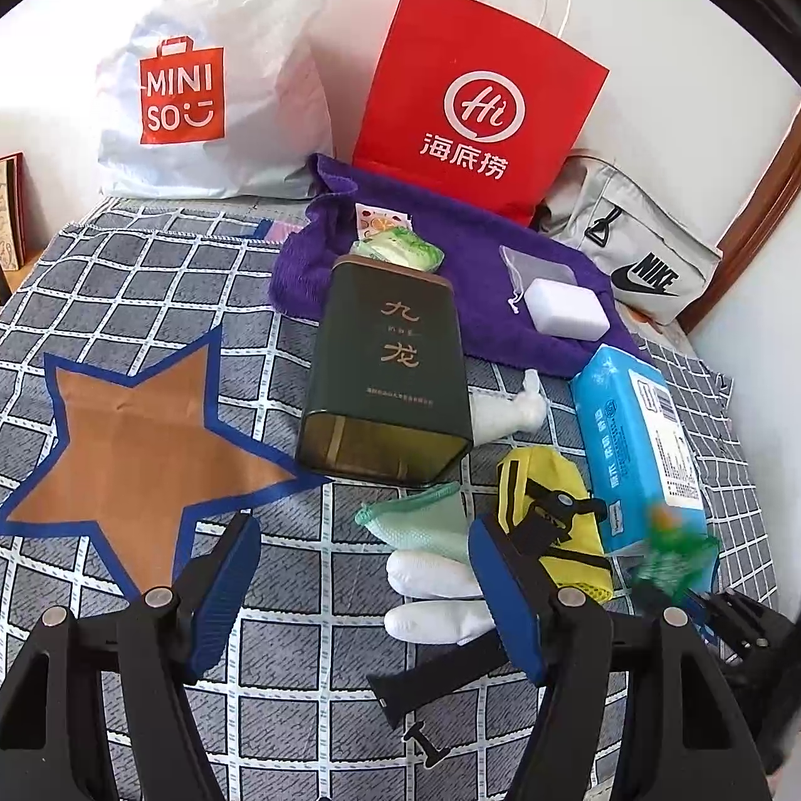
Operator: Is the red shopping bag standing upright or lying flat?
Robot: The red shopping bag is standing upright.
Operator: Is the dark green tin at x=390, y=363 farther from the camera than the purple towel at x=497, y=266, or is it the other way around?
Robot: the purple towel
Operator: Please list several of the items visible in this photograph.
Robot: Bags, a tin, a towel, a blue package, gloves
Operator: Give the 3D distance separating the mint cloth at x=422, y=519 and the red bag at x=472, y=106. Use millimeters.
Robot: 387 mm
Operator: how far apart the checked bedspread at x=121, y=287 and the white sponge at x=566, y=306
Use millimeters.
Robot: 383 mm
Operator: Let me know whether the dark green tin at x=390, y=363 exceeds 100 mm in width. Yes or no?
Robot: no
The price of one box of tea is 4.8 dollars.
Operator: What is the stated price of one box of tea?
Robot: The stated price is 4.8 dollars.
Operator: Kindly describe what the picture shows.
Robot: The picture shows a gripper above a surface covered with a checked cloth, on which assorted household items are arranged, with shopping bags standing at the back.
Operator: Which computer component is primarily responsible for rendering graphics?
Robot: The graphics processing unit (GPU)
